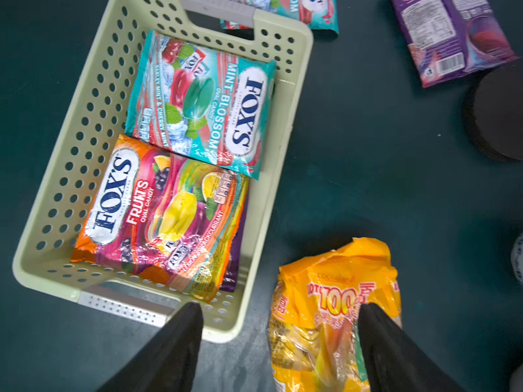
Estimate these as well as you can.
**Question:** With depth held fixed, what translation aligns the gripper with the teal packet located at (200, 100) (metres)? Roughly is fine. Positive means right and down.
**Answer:** [-0.09, -0.06]

**Question:** Tell me how far the end effector's fingertips are from the crinkled orange bag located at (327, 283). Give it in metres. Roughly is fine.
**Answer:** 0.15

**Question:** What is the lateral distance, with direction, from the gripper tips to the pale green basket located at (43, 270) (metres)? Roughly is fine. Use signs: + is right.
**Answer:** -0.22

**Question:** What distance is the purple packet located at (455, 37) from the robot's fingertips (metres)? Roughly is fine.
**Answer:** 0.41

**Question:** How much further along its pointing direction must the tool tip go to reach the level of the teal packet located at (200, 100) (metres)? Roughly is fine.
**Answer:** 0.22

**Question:** How far to go forward till I'm level with the pale green basket (metres)? Roughly is fine.
**Answer:** 0.09

